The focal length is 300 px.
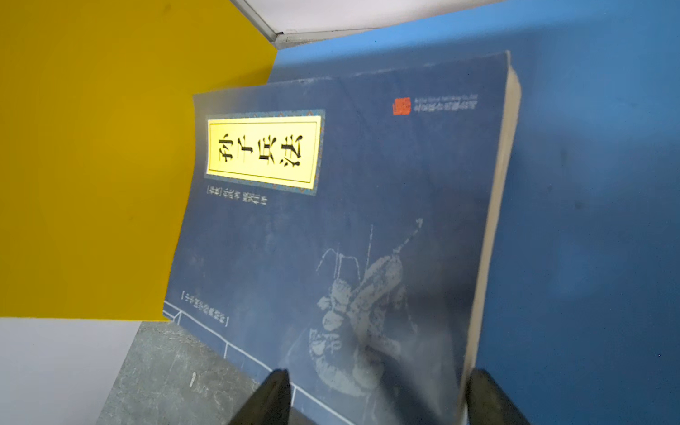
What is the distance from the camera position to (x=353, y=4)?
416 millimetres

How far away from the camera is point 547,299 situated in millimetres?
104

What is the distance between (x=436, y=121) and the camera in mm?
101

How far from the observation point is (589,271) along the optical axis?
99mm

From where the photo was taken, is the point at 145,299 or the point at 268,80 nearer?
the point at 145,299

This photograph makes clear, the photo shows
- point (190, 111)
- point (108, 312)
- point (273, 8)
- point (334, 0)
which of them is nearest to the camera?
point (108, 312)

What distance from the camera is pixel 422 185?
102 mm

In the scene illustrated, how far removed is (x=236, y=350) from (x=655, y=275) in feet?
0.55

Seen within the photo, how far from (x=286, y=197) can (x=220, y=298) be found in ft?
0.21

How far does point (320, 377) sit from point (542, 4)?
0.607ft

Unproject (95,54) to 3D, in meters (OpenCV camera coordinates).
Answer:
(-0.120, -0.074, 0.169)

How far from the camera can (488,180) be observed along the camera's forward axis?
88 mm

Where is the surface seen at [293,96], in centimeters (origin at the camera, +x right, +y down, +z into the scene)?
(-2.1, -5.2, 15.1)

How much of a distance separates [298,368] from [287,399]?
0.02 meters

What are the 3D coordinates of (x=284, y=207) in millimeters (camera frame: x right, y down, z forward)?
(-24, -2, 146)

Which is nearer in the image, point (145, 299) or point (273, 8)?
point (145, 299)

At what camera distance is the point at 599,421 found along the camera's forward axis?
0.289 ft

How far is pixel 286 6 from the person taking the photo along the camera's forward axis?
1.609ft

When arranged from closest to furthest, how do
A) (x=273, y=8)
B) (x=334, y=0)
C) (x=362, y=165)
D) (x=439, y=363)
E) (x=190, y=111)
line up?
(x=439, y=363) < (x=362, y=165) < (x=190, y=111) < (x=334, y=0) < (x=273, y=8)

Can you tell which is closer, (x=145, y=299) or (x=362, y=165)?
(x=362, y=165)

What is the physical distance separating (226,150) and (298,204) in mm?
70

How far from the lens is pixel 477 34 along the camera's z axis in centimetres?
15.2

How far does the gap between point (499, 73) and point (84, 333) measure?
2.088 feet
